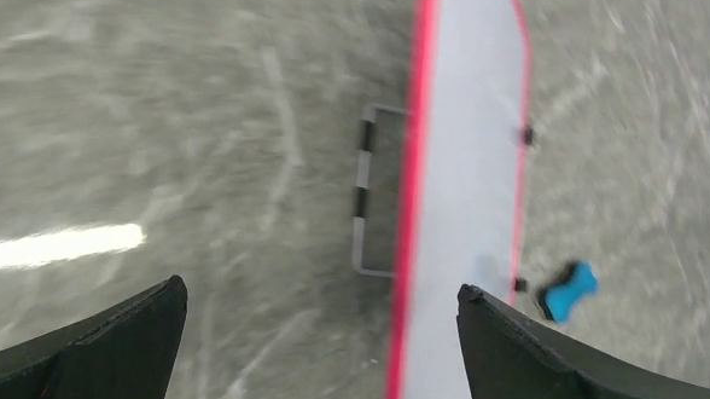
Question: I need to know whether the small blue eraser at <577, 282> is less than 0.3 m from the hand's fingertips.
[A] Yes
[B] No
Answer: B

